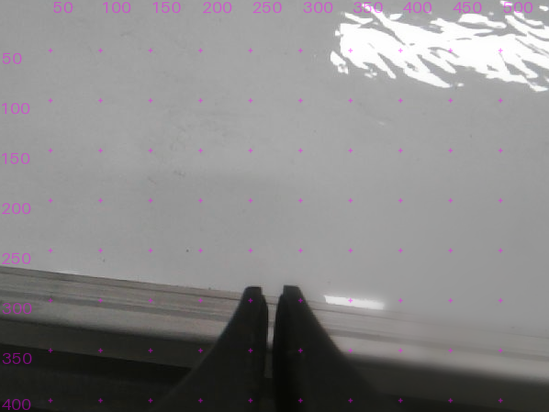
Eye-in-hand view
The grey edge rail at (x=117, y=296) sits 183 mm from the camera.
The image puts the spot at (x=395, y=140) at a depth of 185 mm.
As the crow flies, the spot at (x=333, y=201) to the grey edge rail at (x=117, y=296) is 95 mm.
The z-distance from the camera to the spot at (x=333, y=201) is 184 mm.
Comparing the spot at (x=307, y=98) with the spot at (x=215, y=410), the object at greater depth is the spot at (x=307, y=98).
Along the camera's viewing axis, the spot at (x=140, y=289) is 184 mm out.
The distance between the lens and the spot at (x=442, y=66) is 187 mm.
